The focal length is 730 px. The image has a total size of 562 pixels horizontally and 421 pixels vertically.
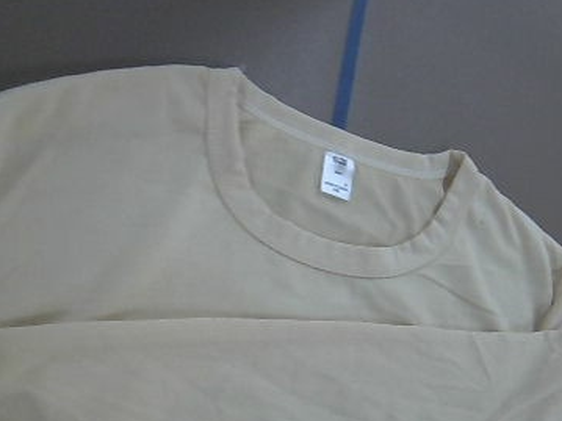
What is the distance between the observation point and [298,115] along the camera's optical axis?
0.420 metres

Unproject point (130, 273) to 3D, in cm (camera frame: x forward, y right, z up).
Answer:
(35.1, -7.1, -3.0)

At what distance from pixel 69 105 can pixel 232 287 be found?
0.118m

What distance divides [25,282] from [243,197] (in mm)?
118

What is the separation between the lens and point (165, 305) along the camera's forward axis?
1.165ft

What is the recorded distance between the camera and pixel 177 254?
0.365 m

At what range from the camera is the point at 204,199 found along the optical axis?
1.242 feet

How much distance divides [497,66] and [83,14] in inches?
11.12

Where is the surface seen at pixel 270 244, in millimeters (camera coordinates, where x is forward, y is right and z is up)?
(391, -6, -19)

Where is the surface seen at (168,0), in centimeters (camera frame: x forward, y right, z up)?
(39.6, -5.9, 11.0)

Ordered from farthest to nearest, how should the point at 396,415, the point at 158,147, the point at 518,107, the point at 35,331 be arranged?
the point at 518,107
the point at 396,415
the point at 158,147
the point at 35,331

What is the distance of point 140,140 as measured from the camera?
368 mm

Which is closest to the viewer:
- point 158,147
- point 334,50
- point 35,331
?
point 35,331

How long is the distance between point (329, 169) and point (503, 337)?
158mm

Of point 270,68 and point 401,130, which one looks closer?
point 270,68

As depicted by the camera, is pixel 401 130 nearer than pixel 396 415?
No

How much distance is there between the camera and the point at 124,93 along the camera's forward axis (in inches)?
14.52

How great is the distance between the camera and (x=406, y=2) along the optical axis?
479 millimetres

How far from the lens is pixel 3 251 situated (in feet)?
1.071

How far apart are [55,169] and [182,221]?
6.4 cm

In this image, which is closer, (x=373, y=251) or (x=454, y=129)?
(x=373, y=251)

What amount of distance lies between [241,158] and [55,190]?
0.320 ft

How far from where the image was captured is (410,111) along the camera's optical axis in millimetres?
461
